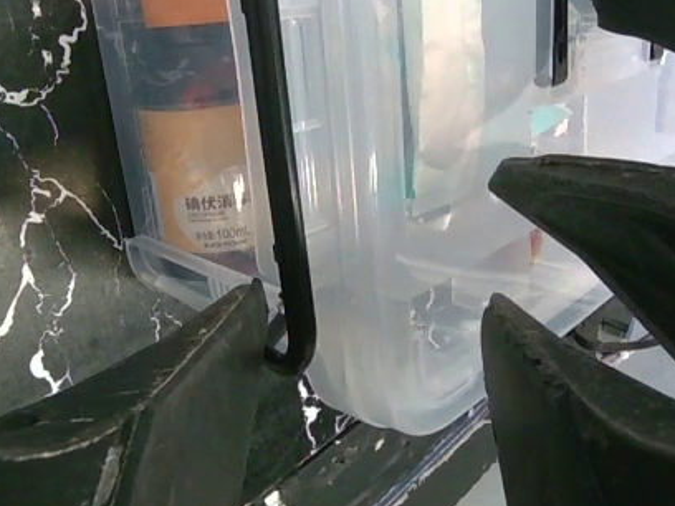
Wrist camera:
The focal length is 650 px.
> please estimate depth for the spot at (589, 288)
22.1 cm
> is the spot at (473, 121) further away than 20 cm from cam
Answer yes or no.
no
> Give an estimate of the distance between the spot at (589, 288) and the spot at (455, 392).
8.4 cm
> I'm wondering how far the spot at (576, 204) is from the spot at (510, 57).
5.2 cm
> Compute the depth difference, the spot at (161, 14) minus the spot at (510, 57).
3.6 cm
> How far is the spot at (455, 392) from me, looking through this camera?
16.4 cm
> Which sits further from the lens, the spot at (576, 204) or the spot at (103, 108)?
the spot at (103, 108)
